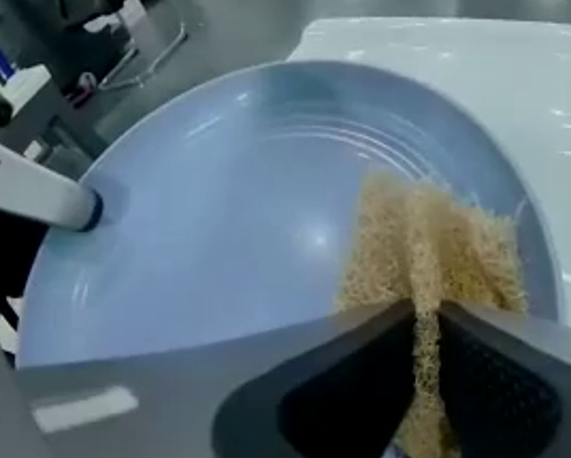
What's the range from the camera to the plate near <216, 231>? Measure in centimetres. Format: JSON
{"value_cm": 19.3}
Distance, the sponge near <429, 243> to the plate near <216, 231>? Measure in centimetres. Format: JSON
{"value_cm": 12.3}
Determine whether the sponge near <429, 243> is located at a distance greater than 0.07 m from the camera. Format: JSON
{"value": true}
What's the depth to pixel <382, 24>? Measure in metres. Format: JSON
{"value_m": 0.218}
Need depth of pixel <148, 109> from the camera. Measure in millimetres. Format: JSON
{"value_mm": 1526}
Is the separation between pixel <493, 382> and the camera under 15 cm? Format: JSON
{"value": true}
